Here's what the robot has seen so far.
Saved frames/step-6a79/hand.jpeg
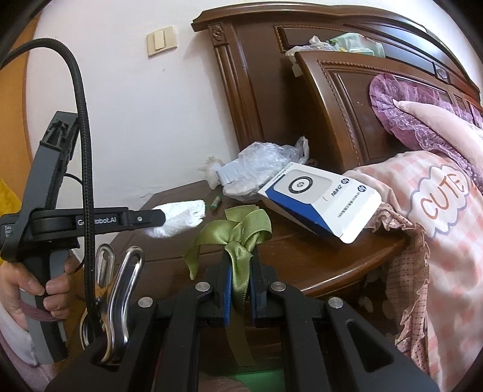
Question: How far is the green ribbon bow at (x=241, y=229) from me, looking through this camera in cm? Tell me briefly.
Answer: Roughly 12.4 centimetres.

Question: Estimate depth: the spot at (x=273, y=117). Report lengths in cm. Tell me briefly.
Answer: 45.0 centimetres from the camera.

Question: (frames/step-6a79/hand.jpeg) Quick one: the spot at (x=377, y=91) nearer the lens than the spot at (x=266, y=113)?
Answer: Yes.

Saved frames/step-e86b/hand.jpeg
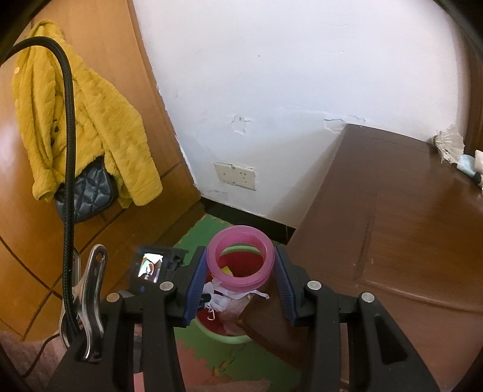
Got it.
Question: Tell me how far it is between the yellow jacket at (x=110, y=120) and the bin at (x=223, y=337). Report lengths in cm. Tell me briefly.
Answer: 59.1 centimetres

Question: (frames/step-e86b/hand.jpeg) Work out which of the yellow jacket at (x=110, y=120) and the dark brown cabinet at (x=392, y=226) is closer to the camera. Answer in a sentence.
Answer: It's the dark brown cabinet.

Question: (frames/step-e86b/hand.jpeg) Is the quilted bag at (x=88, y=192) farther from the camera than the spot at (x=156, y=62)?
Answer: No.

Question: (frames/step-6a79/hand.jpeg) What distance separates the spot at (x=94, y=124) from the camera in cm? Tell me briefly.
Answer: Roughly 42.8 centimetres.

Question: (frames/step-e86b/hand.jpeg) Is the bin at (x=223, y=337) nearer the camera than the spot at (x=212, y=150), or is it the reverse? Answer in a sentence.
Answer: The bin at (x=223, y=337) is nearer the lens.

